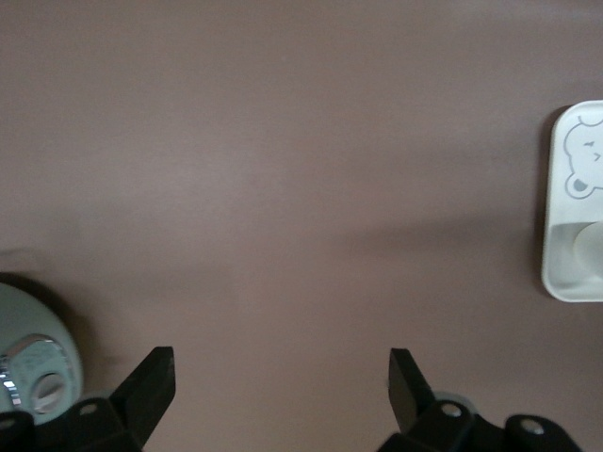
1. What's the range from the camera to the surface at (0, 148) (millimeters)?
about 444 mm
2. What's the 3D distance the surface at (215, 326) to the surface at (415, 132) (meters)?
about 0.337 m
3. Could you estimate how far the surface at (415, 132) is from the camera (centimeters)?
about 40.9 cm
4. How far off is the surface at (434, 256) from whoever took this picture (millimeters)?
about 429 mm
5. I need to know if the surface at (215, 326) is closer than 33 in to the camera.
yes
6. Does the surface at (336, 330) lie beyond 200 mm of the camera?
yes
